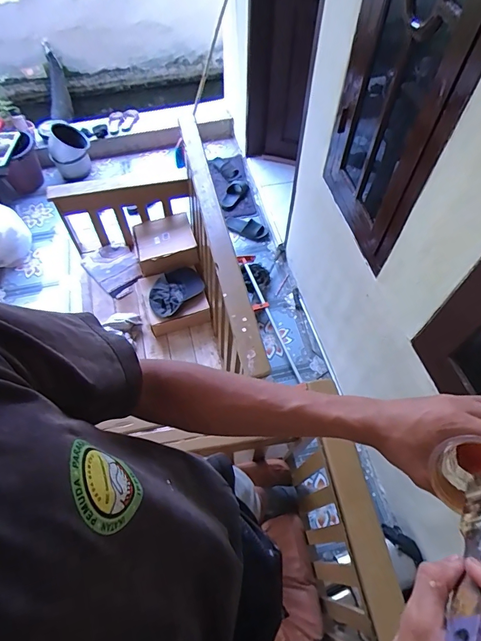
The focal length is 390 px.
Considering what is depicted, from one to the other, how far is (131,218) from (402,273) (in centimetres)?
188.8

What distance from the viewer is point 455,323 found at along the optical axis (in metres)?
0.977

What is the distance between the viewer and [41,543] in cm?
19.0

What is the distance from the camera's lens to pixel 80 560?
0.675 ft

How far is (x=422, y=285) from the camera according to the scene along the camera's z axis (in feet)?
3.659

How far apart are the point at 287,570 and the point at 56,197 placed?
172.3 cm

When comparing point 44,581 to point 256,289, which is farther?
point 256,289

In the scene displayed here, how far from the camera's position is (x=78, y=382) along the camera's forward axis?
302 mm

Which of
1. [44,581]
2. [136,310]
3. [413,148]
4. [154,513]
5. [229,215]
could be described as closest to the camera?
[44,581]

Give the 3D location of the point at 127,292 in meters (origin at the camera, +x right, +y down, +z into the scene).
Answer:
(-0.544, -0.131, 1.880)

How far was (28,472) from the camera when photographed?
20.1 cm

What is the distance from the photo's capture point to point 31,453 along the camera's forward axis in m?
0.208

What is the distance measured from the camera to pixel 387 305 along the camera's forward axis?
1318mm

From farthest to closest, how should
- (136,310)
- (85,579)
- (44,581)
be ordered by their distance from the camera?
1. (136,310)
2. (85,579)
3. (44,581)

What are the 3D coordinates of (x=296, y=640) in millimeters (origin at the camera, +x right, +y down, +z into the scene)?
(159, 900, 1040)

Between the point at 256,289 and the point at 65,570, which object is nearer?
the point at 65,570

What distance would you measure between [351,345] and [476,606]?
1503mm

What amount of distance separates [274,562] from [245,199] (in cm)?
250.3

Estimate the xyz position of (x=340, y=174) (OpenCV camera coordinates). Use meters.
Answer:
(0.373, -0.540, 1.494)

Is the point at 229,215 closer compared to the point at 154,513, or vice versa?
the point at 154,513

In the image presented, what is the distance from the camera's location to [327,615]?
1.102 metres

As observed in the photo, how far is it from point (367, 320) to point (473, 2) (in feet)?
3.045
